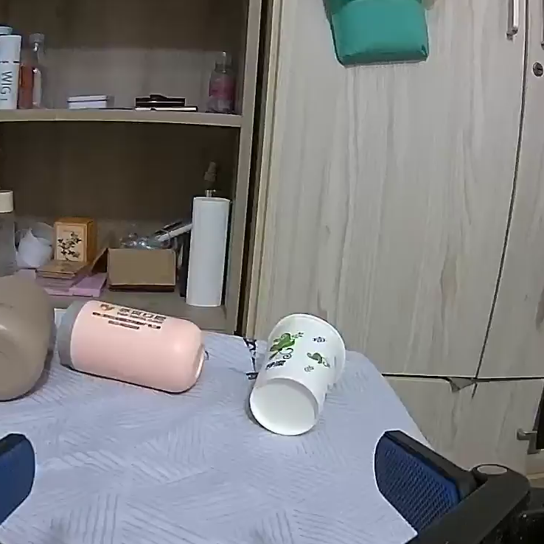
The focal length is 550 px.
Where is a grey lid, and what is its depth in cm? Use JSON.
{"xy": [65, 335], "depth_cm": 45.2}
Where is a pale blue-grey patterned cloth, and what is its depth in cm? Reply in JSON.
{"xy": [135, 468], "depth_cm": 34.7}
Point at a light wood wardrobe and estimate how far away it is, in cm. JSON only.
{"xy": [466, 174], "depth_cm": 72.8}
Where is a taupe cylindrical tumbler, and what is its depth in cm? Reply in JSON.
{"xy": [4, 348], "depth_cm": 39.6}
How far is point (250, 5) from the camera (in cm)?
71.3
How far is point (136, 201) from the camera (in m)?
1.09
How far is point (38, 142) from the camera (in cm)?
104.1
